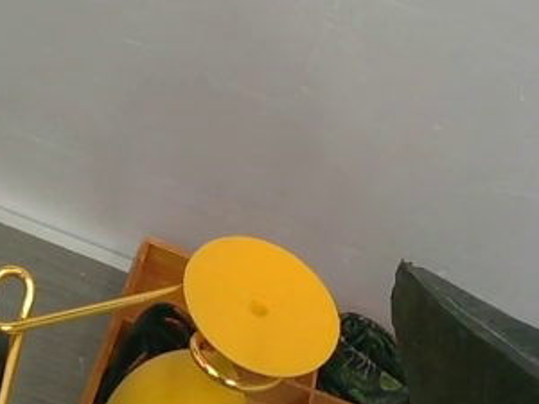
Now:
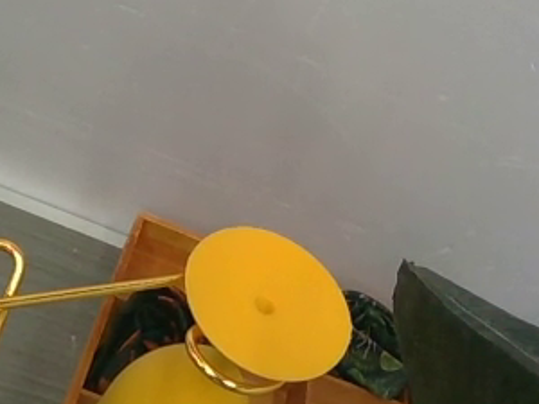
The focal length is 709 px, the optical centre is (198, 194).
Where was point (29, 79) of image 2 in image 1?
[40, 109]
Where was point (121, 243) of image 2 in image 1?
[127, 267]
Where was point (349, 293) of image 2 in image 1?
[348, 314]
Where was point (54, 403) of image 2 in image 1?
out of view
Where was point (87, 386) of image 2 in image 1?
out of view
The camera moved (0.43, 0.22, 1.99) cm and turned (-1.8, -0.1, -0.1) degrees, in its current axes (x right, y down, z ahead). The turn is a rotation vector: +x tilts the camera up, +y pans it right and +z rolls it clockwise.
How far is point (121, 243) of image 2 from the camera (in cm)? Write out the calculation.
Same point in image 1: (127, 267)
Lens distortion: small
Without the rotation = (127, 267) rotated by (1.8, 0.1, 0.1) degrees = (128, 244)
Shift in x = 128 − 121 = 7 px, too small to triangulate
Depth by eye ≈ 64.8 cm
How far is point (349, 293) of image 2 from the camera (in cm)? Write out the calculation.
Same point in image 1: (348, 314)
Lens distortion: small
Without the rotation = (348, 314) rotated by (1.8, 0.1, 0.1) degrees = (348, 292)
Shift in x = 348 − 349 = -1 px, too small to triangulate
Depth by eye ≈ 60.3 cm
